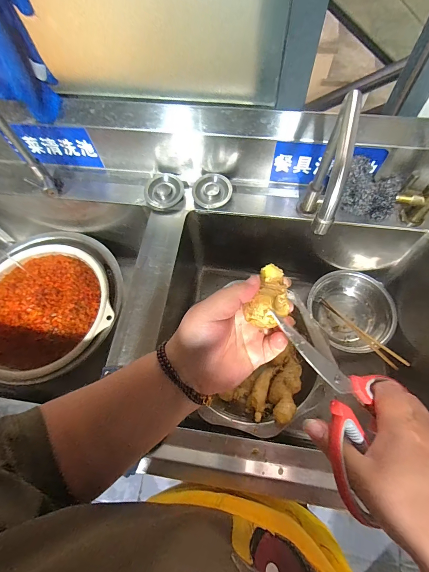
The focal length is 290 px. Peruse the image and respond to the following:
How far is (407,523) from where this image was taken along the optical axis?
186 mm

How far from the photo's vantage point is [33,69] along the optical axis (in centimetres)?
53.0

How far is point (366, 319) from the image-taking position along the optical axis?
2.430 feet

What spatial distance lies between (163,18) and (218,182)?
11.01 inches

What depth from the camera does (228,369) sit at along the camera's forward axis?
0.25m

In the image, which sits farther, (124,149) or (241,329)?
(124,149)

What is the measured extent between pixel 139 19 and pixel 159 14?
38 mm

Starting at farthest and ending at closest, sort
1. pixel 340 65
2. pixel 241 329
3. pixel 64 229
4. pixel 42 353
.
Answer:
1. pixel 340 65
2. pixel 64 229
3. pixel 42 353
4. pixel 241 329

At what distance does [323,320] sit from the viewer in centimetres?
75.1

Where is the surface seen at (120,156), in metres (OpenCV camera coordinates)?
(-0.202, -0.280, 0.632)

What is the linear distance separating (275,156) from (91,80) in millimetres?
402

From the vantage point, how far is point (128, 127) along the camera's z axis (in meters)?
0.56

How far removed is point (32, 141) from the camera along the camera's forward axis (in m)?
0.63

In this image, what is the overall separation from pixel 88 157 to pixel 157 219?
21.4 centimetres

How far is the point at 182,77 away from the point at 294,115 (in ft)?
0.79

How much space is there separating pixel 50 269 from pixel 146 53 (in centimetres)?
51.9

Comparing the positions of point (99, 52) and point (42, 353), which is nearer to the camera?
point (99, 52)

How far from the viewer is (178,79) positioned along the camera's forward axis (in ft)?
1.93

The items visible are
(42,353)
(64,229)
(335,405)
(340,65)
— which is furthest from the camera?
(340,65)

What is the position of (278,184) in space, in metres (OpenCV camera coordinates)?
(0.137, -0.217, 0.624)

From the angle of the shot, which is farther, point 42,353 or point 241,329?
point 42,353

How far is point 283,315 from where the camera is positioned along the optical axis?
0.24 metres

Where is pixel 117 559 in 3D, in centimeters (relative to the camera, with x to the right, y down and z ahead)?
(-5.8, 16.3, 17.4)
